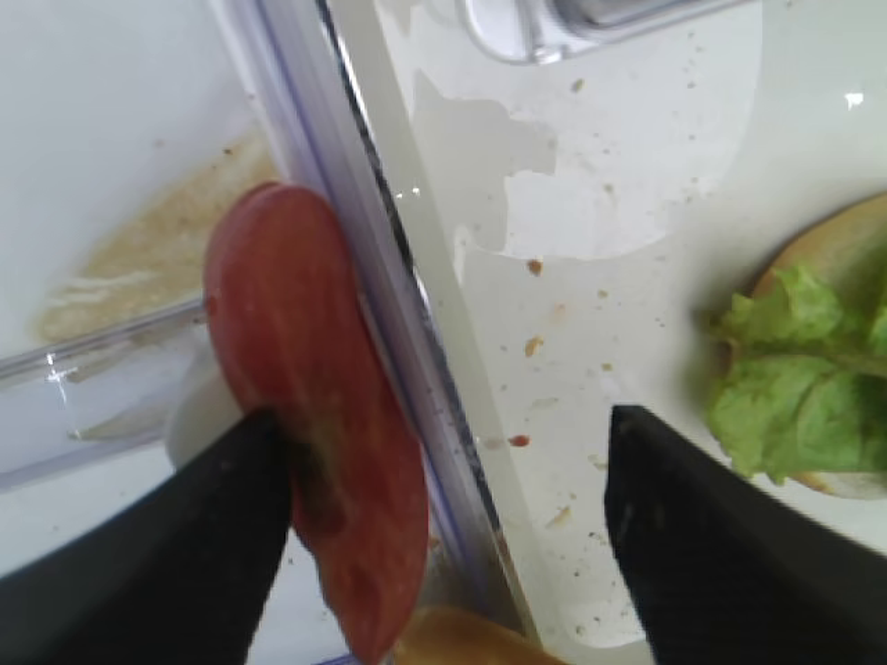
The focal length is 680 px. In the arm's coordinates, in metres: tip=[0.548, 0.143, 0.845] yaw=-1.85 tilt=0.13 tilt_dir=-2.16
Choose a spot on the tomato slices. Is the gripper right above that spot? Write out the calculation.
Tomato slices: at (325, 459)
Where the gripper would land: (417, 315)
Gap right in the picture ≈ -0.022 m
Gap up in the picture ≈ 0.000 m
Picture right, in the arm's axes = (cos(yaw), sin(yaw)) = (cos(-1.85), sin(-1.85)) = (-0.276, -0.961)
Picture up, in the arm's axes = (-sin(yaw), cos(yaw)) = (0.961, -0.276)
Move = gap right × picture right + gap up × picture up = -0.022 × (-0.276, -0.961) + 0.000 × (0.961, -0.276) = (0.006, 0.021) m
Goal = tip + move = (0.548, 0.143) + (0.006, 0.021) = (0.554, 0.164) m
Distance to move = √(0.006² + 0.021²) = 0.022 m
Lined up (within 0.02 m)? 0.022 ≥ 0.02, so no
